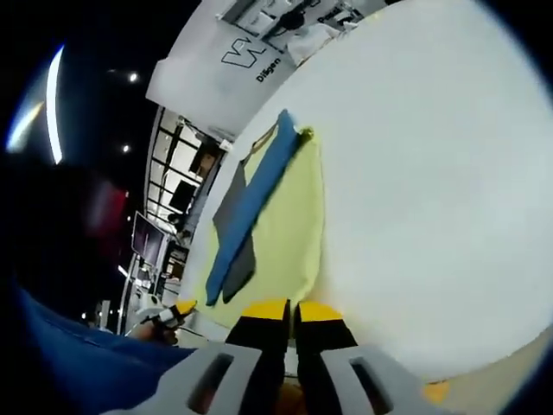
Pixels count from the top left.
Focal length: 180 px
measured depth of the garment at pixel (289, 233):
17.9 centimetres
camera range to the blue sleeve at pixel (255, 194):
28.5 centimetres
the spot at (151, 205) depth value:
499.6 centimetres
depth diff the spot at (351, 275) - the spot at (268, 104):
-76.4 centimetres
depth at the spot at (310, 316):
8.4 centimetres
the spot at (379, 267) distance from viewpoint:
9.4 centimetres
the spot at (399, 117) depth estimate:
12.1 centimetres
